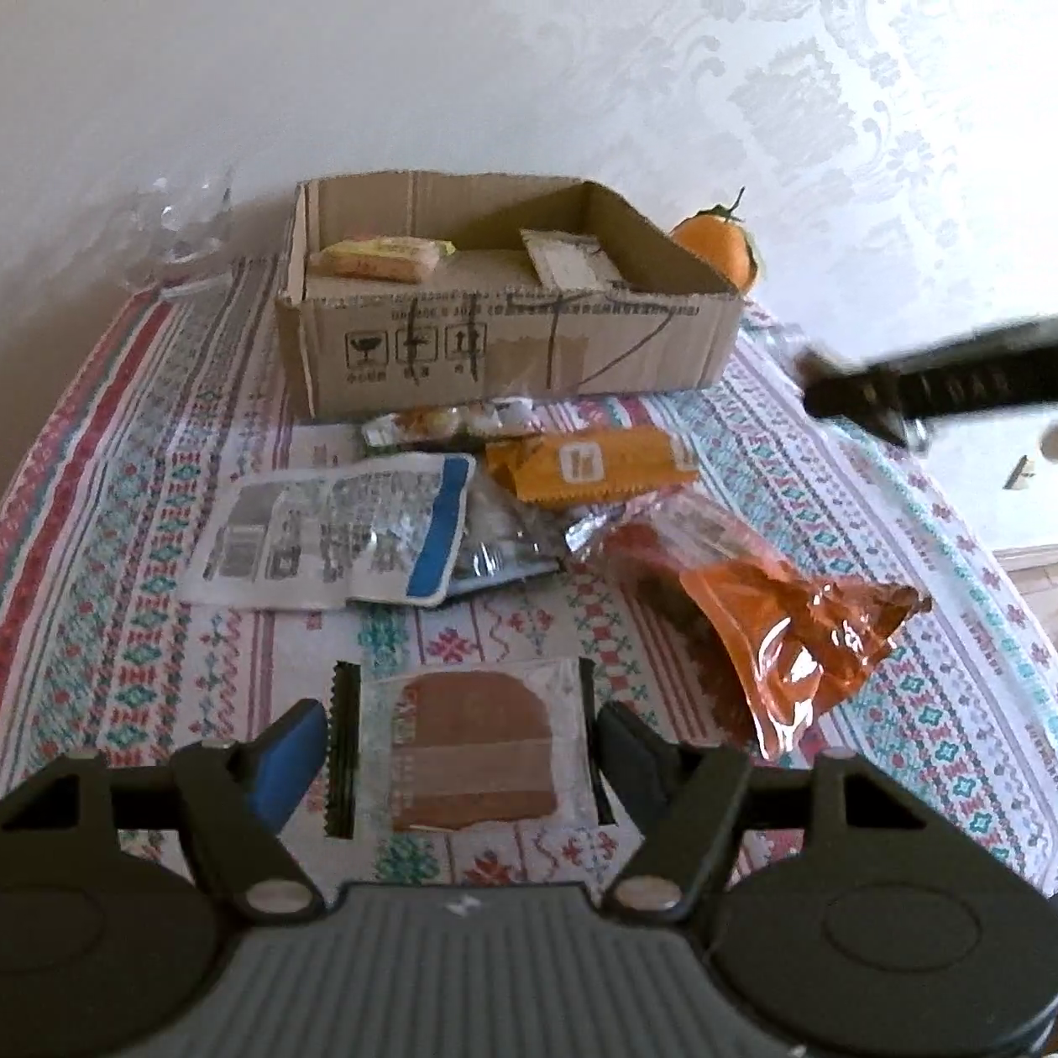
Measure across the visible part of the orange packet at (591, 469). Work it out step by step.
True size ~ 2.8 cm
Opposite edges: (586, 430), (596, 503)
Apparent size = sqrt((596 - 586)**2 + (503 - 430)**2) = 74 px
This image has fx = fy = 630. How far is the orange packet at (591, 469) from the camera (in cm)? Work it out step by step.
Distance from the camera = focal length * true size / apparent size = 630 * 2.8 / 74 = 23.8 cm
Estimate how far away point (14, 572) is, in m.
0.235
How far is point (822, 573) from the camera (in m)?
0.261
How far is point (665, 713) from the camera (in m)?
0.209
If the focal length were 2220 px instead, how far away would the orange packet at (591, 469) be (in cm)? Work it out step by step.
Distance from the camera = focal length * true size / apparent size = 2220 * 2.8 / 74 = 84.0 cm
